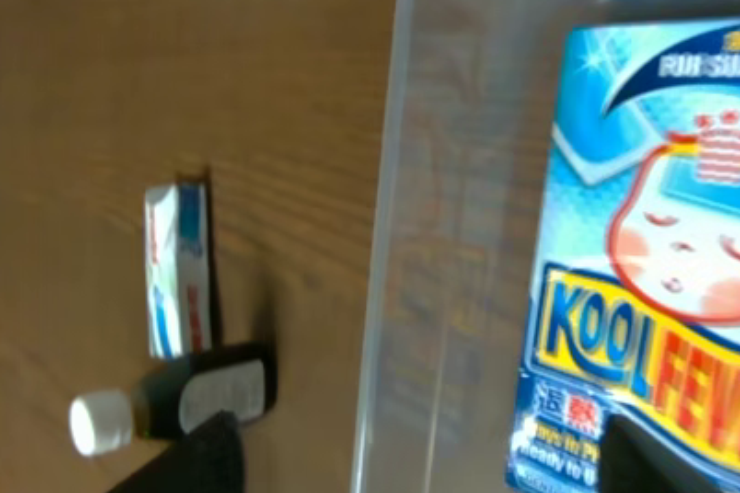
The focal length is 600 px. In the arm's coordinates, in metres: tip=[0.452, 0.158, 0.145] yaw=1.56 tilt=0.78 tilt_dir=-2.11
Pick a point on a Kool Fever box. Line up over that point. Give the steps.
Kool Fever box: at (716, 263)
Spot straight below the gripper: (676, 332)
Error right in the picture ≈ 0.011 m
Error up in the picture ≈ 0.022 m
Picture right, in the arm's axes = (cos(yaw), sin(yaw)) = (cos(1.56), sin(1.56)) = (0.011, 1.000)
Picture up, in the arm's axes = (-sin(yaw), cos(yaw)) = (-1.000, 0.011)
Move = error right * picture right + error up * picture up = 0.011 * (0.011, 1.000) + 0.022 * (-1.000, 0.011) = (-0.022, 0.011) m
Goal = tip + move = (0.452, 0.158) + (-0.022, 0.011) = (0.430, 0.169) m
Length of the move = sqrt((-0.022)^2 + 0.011^2) = 0.025 m
Lined up already (within 0.02 m)? 0.025 >= 0.02, so no
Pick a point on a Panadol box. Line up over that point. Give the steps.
Panadol box: at (181, 263)
Spot straight below the gripper: (676, 332)
Error right in the picture ≈ -0.322 m
Error up in the picture ≈ -0.001 m
Picture right, in the arm's axes = (cos(yaw), sin(yaw)) = (cos(1.56), sin(1.56)) = (0.011, 1.000)
Picture up, in the arm's axes = (-sin(yaw), cos(yaw)) = (-1.000, 0.011)
Move = error right * picture right + error up * picture up = -0.322 * (0.011, 1.000) + (-0.001) * (-1.000, 0.011) = (-0.003, -0.322) m
Goal = tip + move = (0.452, 0.158) + (-0.003, -0.322) = (0.449, -0.164) m
Length of the move = sqrt((-0.003)^2 + (-0.322)^2) = 0.322 m
Lined up already (within 0.02 m)? 0.322 >= 0.02, so no
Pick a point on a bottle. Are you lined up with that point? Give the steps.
Bottle: at (177, 396)
Spot straight below the gripper: (676, 332)
Error right in the picture ≈ -0.257 m
Error up in the picture ≈ -0.069 m
Picture right, in the arm's axes = (cos(yaw), sin(yaw)) = (cos(1.56), sin(1.56)) = (0.011, 1.000)
Picture up, in the arm's axes = (-sin(yaw), cos(yaw)) = (-1.000, 0.011)
Move = error right * picture right + error up * picture up = -0.257 * (0.011, 1.000) + (-0.069) * (-1.000, 0.011) = (0.066, -0.258) m
Goal = tip + move = (0.452, 0.158) + (0.066, -0.258) = (0.518, -0.100) m
Length of the move = sqrt(0.066^2 + (-0.258)^2) = 0.266 m
Lined up (within 0.02 m)? 0.266 >= 0.02, so no
